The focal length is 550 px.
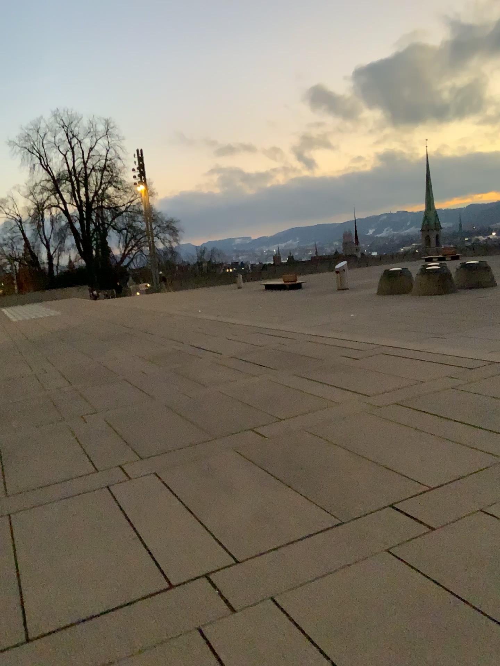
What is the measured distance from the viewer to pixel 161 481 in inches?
174

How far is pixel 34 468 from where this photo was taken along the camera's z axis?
16.2 ft

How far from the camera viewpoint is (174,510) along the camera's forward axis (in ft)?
12.8

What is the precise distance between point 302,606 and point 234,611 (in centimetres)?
33

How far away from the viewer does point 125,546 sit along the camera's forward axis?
3.48 m

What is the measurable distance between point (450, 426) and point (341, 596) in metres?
2.45

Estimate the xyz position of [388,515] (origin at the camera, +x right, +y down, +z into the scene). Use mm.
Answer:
(877, 1195, 3492)

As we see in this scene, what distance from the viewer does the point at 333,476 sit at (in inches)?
164

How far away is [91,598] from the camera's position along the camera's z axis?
2.97 meters

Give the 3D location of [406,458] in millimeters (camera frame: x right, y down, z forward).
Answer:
(1226, 1031, 4316)

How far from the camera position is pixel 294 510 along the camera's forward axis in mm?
3707

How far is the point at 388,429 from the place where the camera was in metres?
4.97

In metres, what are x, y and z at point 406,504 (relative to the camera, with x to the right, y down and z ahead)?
(1.02, 1.16, 3.59)

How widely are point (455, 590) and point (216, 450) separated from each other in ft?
8.64

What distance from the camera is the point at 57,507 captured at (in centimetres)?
413
